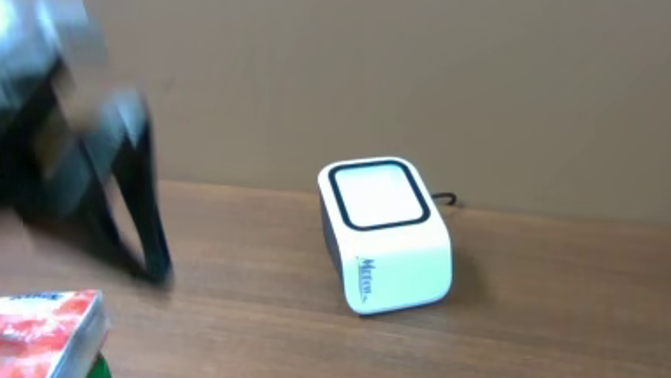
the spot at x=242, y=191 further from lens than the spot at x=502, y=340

yes

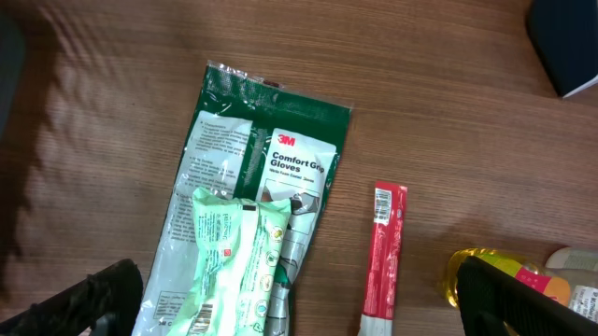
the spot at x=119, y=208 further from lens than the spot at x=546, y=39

no

